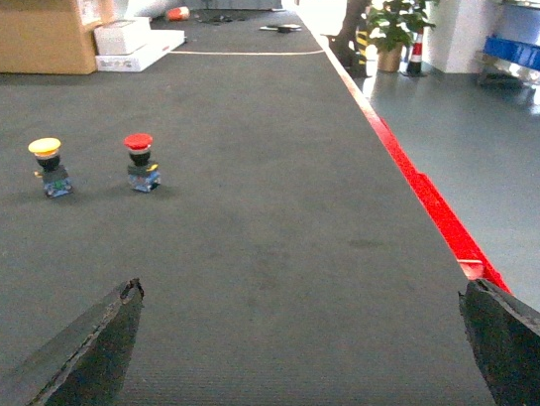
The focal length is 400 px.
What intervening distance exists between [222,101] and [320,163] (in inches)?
15.62

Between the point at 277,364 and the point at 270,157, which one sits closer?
the point at 277,364

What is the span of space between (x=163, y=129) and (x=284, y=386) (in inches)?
24.05

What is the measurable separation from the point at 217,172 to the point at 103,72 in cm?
78.0

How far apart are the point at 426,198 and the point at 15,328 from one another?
53.3 centimetres

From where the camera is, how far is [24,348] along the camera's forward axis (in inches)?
13.55

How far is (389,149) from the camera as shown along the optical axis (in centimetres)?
75.1

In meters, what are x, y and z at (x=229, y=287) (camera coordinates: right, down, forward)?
(-0.042, 0.088, 0.413)

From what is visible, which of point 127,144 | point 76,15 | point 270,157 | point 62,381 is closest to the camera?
point 62,381

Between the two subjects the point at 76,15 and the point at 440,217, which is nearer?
the point at 440,217

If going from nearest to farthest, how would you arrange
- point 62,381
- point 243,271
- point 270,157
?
point 62,381 < point 243,271 < point 270,157

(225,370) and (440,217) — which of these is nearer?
(225,370)

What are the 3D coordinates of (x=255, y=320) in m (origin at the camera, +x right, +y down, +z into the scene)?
(-0.014, 0.111, 0.379)

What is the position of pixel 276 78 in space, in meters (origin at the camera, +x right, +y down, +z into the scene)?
(0.020, -0.360, 1.155)

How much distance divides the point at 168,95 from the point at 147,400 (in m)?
0.831

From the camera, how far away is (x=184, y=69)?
4.089ft

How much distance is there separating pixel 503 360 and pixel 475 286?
0.69 inches

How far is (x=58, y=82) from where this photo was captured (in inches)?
43.00

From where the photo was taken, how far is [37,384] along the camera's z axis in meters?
0.065

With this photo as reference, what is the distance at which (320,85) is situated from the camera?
3.600ft

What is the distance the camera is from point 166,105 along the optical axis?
0.937 meters

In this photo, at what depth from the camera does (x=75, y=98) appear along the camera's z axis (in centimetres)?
97.6

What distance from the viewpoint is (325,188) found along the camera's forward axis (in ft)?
1.993
